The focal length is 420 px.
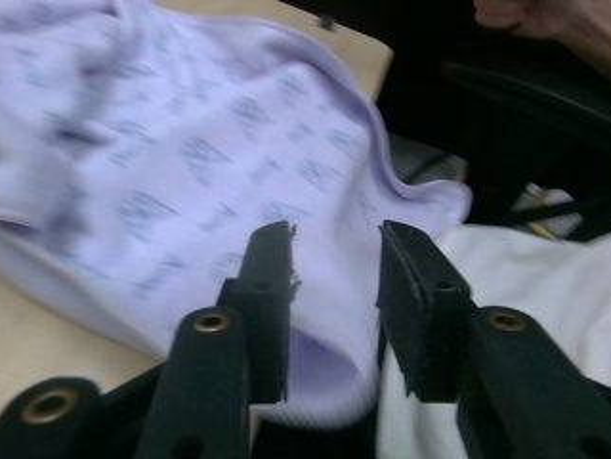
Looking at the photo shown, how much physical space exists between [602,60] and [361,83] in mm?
234

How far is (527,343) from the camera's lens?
2.47 inches

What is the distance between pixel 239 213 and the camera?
24.8 centimetres

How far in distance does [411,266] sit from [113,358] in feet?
0.542

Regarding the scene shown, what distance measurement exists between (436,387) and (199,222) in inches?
7.14

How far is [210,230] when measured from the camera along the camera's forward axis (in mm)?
234

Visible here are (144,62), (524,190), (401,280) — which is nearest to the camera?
(401,280)

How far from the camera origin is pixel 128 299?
0.191m

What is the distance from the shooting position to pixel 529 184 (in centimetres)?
50.0

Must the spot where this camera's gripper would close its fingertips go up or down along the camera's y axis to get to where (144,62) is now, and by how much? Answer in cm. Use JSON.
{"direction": "up", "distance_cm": 13.6}

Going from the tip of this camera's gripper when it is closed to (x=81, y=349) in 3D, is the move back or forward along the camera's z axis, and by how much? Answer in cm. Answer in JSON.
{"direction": "forward", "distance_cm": 7.6}

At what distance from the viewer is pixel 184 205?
240mm

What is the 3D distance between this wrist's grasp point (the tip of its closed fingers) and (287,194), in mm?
157

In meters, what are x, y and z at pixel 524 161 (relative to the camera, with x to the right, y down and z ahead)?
(0.248, -0.077, 0.474)

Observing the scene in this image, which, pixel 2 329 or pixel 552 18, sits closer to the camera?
pixel 2 329

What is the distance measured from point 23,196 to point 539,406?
0.215m

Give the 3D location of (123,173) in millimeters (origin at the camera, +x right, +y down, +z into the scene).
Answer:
(-105, -32, 236)

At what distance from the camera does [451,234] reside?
0.334 m

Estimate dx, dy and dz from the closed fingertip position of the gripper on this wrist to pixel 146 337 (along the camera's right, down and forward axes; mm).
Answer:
(-78, 40, 68)

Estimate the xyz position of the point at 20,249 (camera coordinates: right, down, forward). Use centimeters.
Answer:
(-13.6, 1.0, 19.3)

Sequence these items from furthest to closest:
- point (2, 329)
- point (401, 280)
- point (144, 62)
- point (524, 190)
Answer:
point (524, 190) > point (144, 62) > point (2, 329) > point (401, 280)

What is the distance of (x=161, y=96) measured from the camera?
0.971 ft

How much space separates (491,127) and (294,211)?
320mm

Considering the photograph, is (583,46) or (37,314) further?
(583,46)

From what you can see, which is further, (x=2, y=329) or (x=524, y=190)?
(x=524, y=190)

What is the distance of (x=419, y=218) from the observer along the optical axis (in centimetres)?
34.2

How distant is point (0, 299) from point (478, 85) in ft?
1.443
